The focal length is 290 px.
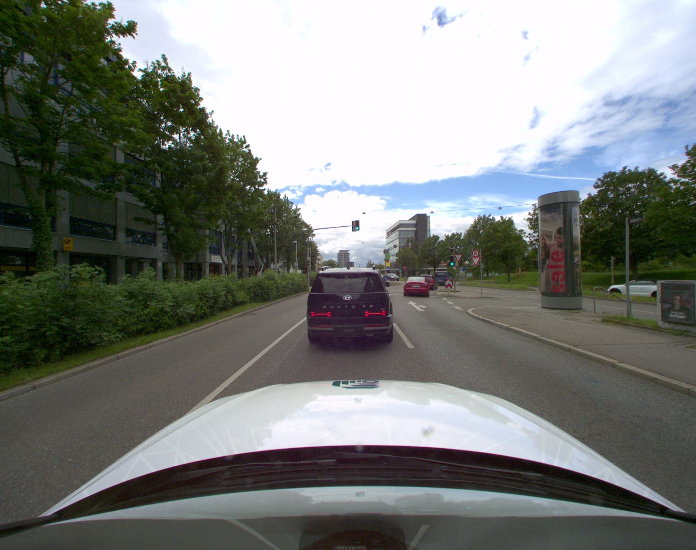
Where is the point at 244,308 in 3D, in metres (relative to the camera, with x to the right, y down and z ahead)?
(-4.78, 1.54, 13.34)

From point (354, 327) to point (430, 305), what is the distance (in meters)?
9.37

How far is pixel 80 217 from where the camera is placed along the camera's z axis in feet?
54.0

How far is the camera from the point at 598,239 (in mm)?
34411

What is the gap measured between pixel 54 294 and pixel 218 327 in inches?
177

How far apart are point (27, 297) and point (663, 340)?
11.9 metres

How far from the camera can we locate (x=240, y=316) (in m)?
12.2

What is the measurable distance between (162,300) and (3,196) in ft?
37.7

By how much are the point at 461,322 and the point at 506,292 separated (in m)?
20.2

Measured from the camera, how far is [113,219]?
18.8 metres

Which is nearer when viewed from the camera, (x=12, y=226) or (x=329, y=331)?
(x=329, y=331)

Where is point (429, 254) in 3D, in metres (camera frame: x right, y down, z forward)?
(19.05, -4.61, 65.98)

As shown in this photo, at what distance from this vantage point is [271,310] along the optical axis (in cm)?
1370

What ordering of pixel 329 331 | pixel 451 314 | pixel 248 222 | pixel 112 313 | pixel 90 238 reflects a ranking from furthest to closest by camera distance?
pixel 248 222 > pixel 90 238 > pixel 451 314 > pixel 112 313 > pixel 329 331

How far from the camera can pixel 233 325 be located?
9.67 meters

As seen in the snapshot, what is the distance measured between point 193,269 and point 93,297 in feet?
94.7

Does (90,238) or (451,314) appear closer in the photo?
(451,314)

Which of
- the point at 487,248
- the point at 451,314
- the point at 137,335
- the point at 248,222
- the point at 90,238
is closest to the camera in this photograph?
the point at 137,335

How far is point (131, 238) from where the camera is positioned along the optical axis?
20.3 metres

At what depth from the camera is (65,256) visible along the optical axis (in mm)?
15621

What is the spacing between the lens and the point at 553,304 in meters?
11.8

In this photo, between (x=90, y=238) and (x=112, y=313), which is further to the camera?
(x=90, y=238)

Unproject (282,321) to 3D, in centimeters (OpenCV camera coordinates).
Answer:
(-225, 156, 993)
